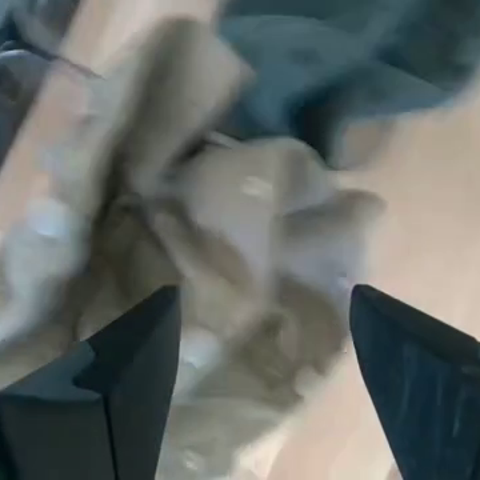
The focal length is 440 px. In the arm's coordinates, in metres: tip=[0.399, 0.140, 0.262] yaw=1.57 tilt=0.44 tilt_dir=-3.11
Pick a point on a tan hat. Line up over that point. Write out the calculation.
Tan hat: at (191, 254)
Going straight down, the gripper lands at: (239, 296)
Offset right in the picture ≈ -0.024 m
Offset up in the picture ≈ 0.021 m
Picture right, in the arm's axes = (cos(yaw), sin(yaw)) = (cos(1.57), sin(1.57)) = (0.001, 1.000)
Picture up, in the arm's axes = (-sin(yaw), cos(yaw)) = (-1.000, 0.001)
Move = offset right × picture right + offset up × picture up = -0.024 × (0.001, 1.000) + 0.021 × (-1.000, 0.001) = (-0.021, -0.024) m
Goal = tip + move = (0.399, 0.140) + (-0.021, -0.024) = (0.378, 0.116) m
Length of the move = √((-0.021)² + (-0.024)²) = 0.032 m
Lined up to begin with (within 0.02 m)? 0.032 ≥ 0.02, so no
